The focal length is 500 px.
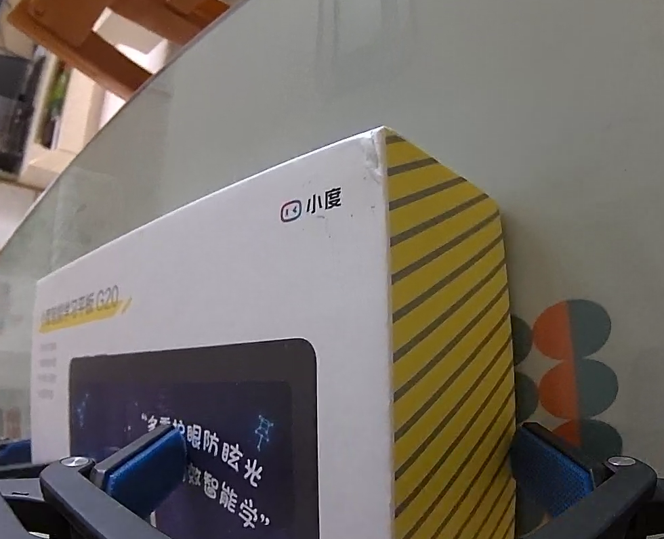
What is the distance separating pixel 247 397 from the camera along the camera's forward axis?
12.0 cm

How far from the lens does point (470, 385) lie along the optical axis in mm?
118

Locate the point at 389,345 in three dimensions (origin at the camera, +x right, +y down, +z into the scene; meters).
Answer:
(0.012, 0.016, 0.104)

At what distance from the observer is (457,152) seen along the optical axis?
18.8cm

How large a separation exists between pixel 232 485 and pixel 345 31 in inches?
8.57

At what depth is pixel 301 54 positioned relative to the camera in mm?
259

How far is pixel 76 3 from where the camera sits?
1.495 feet

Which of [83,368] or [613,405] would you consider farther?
[83,368]

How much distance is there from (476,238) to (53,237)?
0.477 metres

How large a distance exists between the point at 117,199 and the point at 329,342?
325 millimetres

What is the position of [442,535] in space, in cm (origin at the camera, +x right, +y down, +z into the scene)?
(2.5, 6.0, 10.1)

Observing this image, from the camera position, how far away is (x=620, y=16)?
5.92 inches

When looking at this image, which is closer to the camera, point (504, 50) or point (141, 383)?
point (141, 383)

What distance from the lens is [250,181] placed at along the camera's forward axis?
0.133 meters

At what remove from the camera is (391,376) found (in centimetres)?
10.2

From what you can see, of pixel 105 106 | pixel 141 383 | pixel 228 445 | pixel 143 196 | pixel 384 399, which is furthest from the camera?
pixel 105 106

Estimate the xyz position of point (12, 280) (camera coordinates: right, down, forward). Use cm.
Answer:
(-42.6, 0.6, 58.0)

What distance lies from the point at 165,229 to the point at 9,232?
248.9 centimetres

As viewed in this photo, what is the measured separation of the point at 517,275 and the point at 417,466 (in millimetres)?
89

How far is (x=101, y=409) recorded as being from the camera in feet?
0.551

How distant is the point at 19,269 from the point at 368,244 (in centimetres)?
60.3

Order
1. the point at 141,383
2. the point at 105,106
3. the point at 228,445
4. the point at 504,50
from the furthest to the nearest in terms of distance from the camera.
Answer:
the point at 105,106, the point at 504,50, the point at 141,383, the point at 228,445

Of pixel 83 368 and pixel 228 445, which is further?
pixel 83 368
